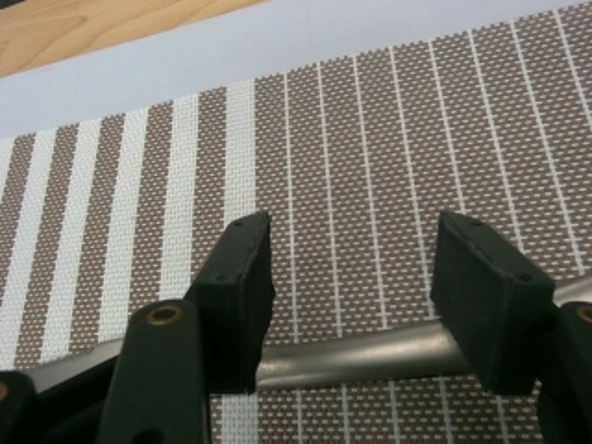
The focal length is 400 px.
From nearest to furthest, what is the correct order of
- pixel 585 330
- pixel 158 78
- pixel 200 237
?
pixel 585 330, pixel 200 237, pixel 158 78

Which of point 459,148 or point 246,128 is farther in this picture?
point 246,128

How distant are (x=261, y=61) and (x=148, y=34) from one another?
0.09m

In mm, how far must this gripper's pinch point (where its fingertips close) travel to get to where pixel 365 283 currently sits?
11

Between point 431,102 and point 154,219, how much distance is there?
0.10m

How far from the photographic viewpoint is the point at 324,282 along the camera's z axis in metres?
0.12

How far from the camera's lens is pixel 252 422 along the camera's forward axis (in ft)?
0.37

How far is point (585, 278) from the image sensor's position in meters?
0.09

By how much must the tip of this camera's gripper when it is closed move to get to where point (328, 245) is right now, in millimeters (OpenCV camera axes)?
(-5, -1, 11)

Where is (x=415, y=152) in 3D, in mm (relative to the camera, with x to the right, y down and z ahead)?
(37, -22, 123)

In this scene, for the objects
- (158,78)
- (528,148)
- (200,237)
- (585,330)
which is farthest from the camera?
(158,78)

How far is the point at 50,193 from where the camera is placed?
0.545 feet

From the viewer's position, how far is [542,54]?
120 millimetres

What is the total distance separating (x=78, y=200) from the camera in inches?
6.29

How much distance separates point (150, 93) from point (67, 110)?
42 mm

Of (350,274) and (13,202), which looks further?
(13,202)

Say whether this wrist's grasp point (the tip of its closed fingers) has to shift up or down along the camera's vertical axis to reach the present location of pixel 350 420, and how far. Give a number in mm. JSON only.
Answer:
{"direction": "down", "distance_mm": 44}

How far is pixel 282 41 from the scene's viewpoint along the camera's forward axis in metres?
0.15

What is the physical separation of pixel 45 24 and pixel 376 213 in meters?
0.24

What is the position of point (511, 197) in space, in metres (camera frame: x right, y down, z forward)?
(0.061, -0.007, 0.110)

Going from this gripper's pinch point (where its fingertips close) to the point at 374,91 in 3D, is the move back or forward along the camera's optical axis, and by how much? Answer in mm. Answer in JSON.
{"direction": "forward", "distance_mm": 23}

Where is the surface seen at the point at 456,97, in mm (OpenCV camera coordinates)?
(51, -40, 125)

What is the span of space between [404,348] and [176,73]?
0.447ft

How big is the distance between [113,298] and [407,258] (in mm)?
99

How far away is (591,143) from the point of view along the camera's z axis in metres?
0.11

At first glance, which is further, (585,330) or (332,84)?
(332,84)

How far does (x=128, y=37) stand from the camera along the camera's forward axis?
21.3 centimetres
